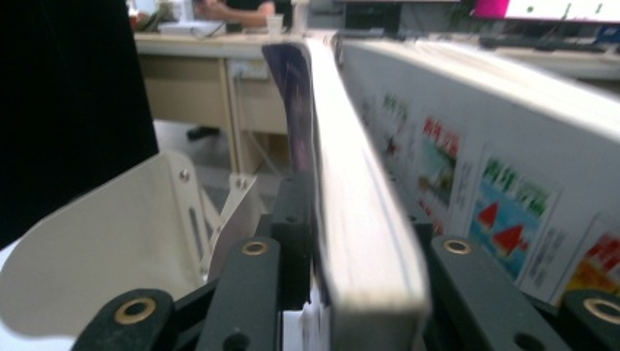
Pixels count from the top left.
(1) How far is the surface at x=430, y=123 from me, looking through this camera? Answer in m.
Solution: 0.115 m.
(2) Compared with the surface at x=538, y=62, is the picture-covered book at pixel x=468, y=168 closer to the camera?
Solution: Yes.
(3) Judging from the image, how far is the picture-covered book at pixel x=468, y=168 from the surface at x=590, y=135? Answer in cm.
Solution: 3.8 cm.
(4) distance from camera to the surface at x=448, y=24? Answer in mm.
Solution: 1610 mm.
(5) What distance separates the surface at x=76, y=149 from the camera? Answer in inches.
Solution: 51.0 in.
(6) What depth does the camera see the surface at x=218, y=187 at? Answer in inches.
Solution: 67.6 in.
